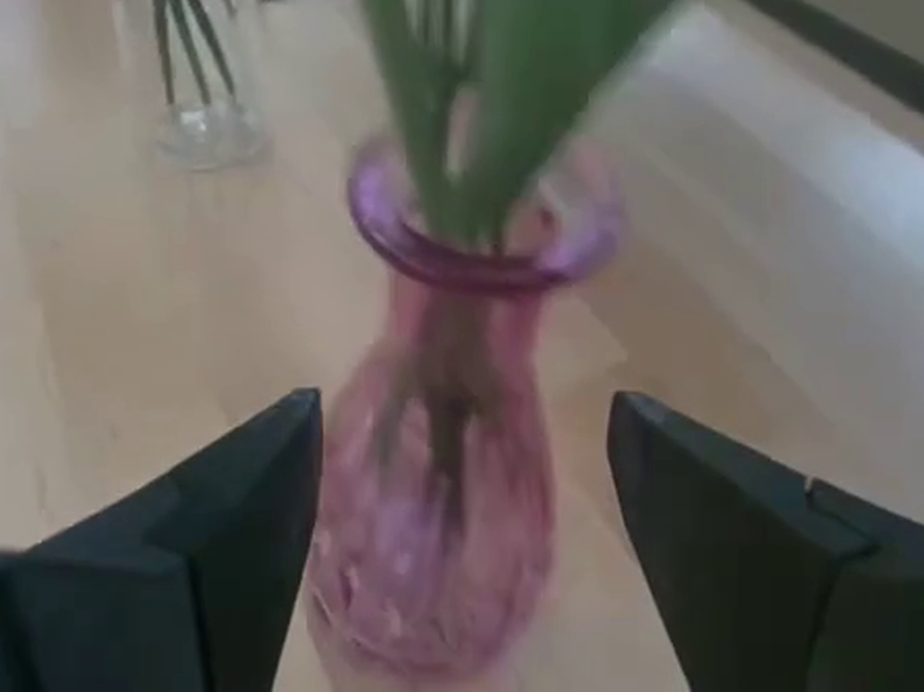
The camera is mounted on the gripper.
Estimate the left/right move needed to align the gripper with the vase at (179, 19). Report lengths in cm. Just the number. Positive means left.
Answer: 10.4
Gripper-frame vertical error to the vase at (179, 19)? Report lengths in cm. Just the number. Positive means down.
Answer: -7.3
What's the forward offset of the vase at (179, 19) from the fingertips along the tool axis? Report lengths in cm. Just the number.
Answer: 21.0
